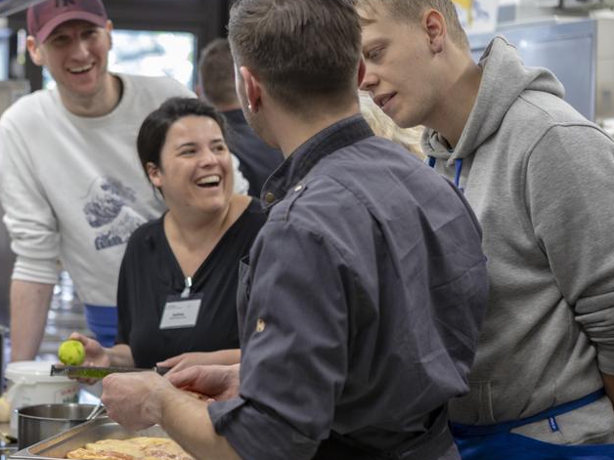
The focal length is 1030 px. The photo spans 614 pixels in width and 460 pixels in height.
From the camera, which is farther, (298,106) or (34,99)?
(34,99)

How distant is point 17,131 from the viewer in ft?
10.5

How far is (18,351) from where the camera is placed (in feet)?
10.3

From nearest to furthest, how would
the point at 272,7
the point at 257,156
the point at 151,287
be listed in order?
the point at 272,7 < the point at 151,287 < the point at 257,156

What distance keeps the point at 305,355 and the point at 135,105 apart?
7.22ft

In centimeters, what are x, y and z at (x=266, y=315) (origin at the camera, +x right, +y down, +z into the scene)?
(-5, 10, 123)

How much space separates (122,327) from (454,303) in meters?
1.63

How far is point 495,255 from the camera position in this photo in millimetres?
1661

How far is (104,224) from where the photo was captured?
3139 millimetres

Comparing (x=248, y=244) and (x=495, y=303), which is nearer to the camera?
(x=495, y=303)

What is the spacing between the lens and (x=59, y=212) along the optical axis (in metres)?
3.16

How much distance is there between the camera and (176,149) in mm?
2878

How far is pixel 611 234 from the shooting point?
159 cm

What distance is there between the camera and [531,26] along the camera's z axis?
14.9 ft

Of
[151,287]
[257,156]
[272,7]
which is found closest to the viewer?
[272,7]

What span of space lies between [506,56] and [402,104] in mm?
198

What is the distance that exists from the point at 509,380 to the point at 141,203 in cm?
179

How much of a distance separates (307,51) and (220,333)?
146 cm

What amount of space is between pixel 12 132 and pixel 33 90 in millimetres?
2463

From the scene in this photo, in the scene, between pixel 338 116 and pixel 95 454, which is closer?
pixel 338 116

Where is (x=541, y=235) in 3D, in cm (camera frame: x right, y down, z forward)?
(37, 1, 162)

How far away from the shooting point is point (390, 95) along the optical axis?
1711 mm

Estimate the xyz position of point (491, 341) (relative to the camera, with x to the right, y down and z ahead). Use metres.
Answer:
(0.30, 0.18, 1.69)
